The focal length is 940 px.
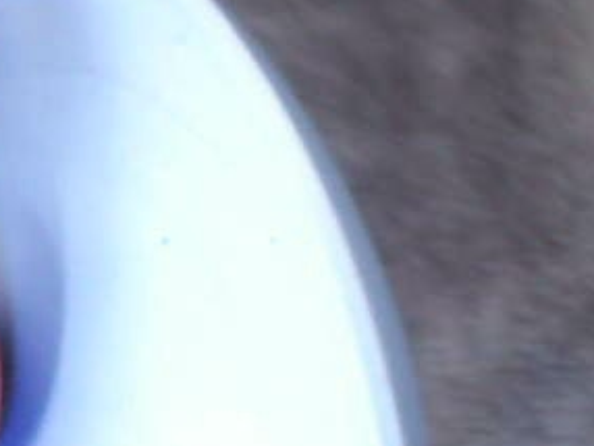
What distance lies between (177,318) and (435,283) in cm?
4.9

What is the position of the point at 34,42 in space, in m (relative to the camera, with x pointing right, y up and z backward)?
(-0.042, 0.029, -0.162)

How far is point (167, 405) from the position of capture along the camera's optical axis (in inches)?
6.28

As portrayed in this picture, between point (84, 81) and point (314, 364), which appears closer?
point (314, 364)

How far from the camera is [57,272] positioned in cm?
17.6

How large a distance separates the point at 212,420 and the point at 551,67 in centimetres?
8.1

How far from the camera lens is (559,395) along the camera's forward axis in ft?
0.515

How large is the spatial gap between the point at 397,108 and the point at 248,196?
53 millimetres

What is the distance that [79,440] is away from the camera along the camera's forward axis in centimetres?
17.7

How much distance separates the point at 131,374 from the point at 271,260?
4.3 cm

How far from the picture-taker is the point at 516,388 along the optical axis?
163 millimetres

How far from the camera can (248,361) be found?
0.472 ft

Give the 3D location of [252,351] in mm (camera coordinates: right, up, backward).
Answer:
(-7, -19, -143)

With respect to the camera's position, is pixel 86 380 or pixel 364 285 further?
pixel 86 380

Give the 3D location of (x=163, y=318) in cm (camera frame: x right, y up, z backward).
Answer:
(-2.2, -1.6, -15.8)

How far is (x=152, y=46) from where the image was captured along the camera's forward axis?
0.144 m

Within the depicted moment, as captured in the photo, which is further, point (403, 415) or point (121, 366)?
point (121, 366)

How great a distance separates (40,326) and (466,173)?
8.4 centimetres

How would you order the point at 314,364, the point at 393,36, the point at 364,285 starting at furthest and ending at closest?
1. the point at 393,36
2. the point at 314,364
3. the point at 364,285

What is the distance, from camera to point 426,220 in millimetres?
176

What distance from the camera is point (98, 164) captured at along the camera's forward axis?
16.2cm

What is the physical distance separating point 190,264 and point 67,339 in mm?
38

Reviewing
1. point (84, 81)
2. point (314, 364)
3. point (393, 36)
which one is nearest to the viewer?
point (314, 364)
